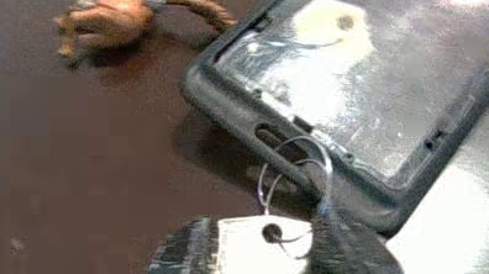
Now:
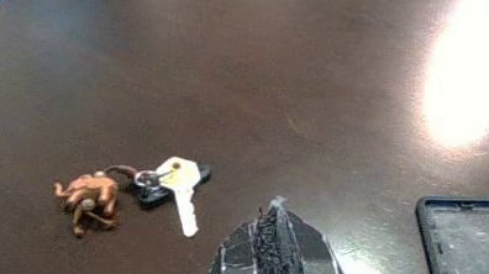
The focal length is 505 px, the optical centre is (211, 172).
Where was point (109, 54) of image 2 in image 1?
out of view
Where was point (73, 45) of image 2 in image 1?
out of view
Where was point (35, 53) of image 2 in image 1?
out of view
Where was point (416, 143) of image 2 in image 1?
out of view
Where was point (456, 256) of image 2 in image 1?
out of view
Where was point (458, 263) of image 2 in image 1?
out of view
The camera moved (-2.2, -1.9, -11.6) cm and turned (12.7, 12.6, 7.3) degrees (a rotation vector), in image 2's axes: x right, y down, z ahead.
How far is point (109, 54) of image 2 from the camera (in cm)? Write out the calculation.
In image 1: out of view, so can't triangulate
Depth by eye ≈ 41.6 cm
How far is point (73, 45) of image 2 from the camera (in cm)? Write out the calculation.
In image 1: out of view, so can't triangulate
Depth by eye ≈ 43.6 cm
